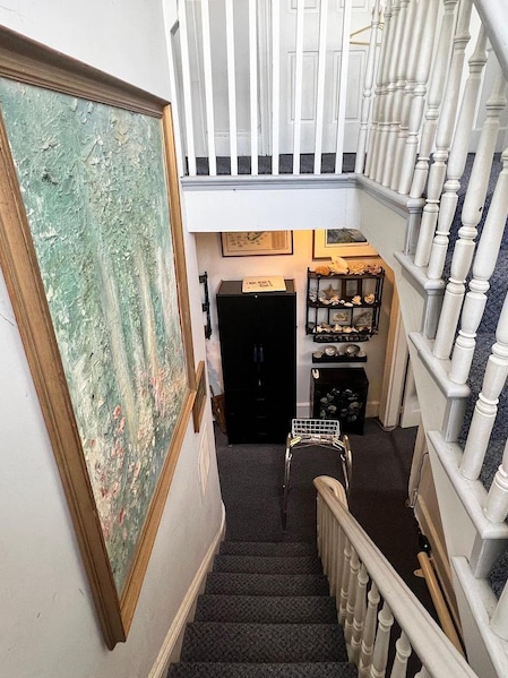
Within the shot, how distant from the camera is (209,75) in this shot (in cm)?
174

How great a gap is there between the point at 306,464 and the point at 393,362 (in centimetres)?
134

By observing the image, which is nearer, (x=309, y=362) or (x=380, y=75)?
(x=380, y=75)

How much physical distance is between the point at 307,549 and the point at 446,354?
8.60ft

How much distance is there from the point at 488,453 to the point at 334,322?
129 inches

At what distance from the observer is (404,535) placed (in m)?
3.47

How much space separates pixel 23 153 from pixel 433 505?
138 inches

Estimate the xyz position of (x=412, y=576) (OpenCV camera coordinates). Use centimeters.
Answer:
(116, 170, 315)

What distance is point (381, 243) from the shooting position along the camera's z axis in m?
1.65

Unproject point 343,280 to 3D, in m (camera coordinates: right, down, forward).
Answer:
(0.86, -0.58, 3.91)

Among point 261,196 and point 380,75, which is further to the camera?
point 261,196

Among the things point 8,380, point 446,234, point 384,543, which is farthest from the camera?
point 384,543

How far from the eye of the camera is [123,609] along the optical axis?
3.34 ft

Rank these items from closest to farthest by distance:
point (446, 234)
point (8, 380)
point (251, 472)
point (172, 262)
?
point (8, 380) < point (446, 234) < point (172, 262) < point (251, 472)

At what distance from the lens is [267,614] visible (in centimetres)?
197

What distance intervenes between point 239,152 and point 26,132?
254cm

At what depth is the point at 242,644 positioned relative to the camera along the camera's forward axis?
171 centimetres

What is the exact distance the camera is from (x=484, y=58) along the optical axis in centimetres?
87

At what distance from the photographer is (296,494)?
3.87 meters

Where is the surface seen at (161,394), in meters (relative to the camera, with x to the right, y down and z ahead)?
(-0.28, 0.16, 1.34)

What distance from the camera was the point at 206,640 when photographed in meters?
1.73

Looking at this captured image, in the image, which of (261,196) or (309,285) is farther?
(309,285)

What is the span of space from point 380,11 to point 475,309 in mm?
1450
